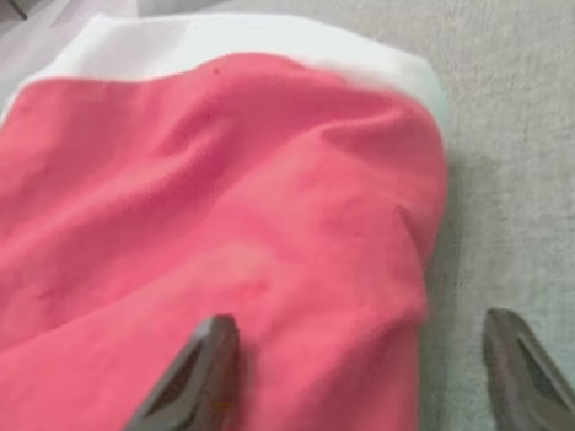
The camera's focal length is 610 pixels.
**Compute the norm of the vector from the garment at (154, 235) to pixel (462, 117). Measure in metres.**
0.086 metres.

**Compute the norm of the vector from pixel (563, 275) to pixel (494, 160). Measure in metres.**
0.039 metres.

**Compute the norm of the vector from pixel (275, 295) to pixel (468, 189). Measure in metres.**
0.064 metres.

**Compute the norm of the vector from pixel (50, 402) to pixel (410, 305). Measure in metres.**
0.065 metres.

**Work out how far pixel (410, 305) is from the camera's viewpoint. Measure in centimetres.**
10.1 centimetres.

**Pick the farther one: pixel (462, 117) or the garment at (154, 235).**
Pixel (462, 117).

